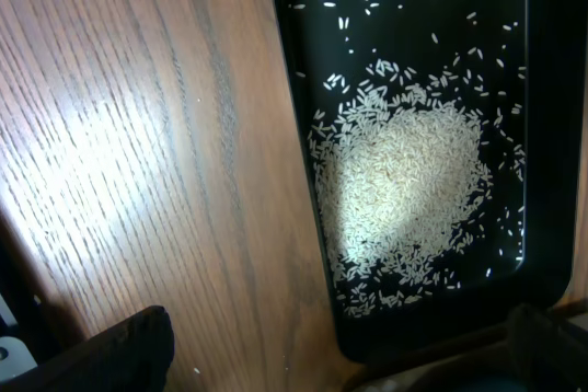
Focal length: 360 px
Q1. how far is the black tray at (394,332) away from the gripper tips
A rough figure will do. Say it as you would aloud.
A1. two hundred nine millimetres

